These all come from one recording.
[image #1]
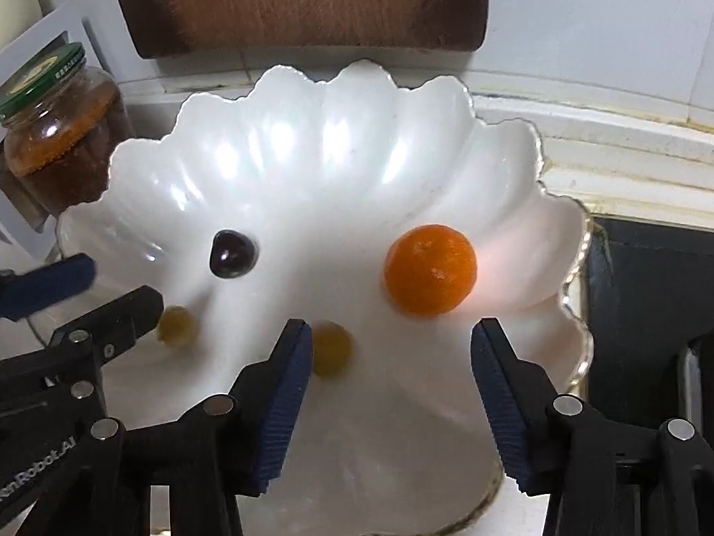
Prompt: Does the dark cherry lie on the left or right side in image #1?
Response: Left

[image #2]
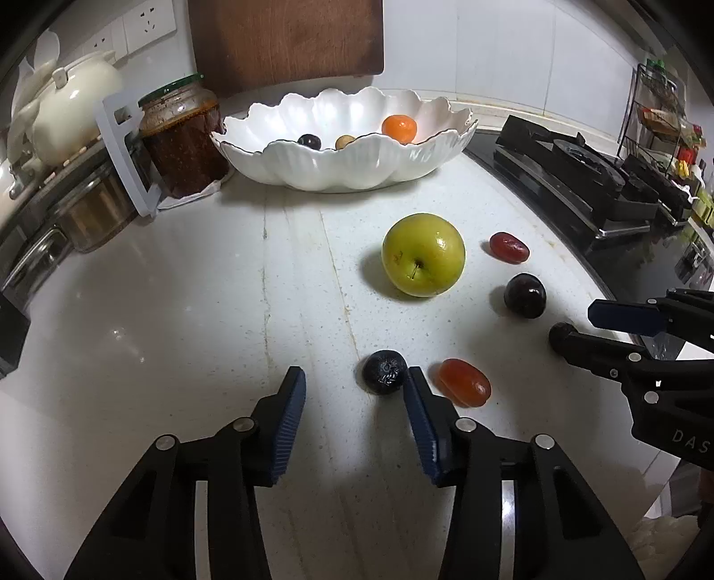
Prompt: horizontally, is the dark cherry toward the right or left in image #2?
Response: Right

